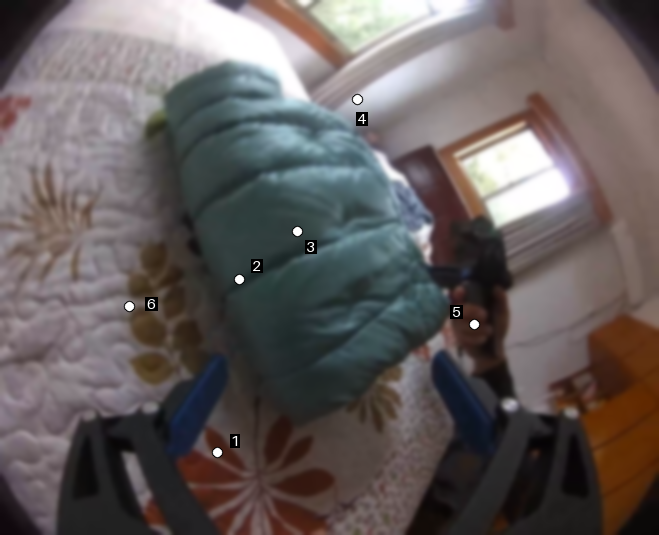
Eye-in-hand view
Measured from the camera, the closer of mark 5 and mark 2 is mark 2.
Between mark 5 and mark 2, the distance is 32.9 centimeters.
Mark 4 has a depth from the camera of 202.5 centimeters.
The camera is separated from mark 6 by 12.6 centimeters.
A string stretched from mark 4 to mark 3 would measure 257.8 centimeters.
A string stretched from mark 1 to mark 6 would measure 11.4 centimeters.
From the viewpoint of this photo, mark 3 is 14.3 centimeters away.
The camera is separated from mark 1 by 13.0 centimeters.
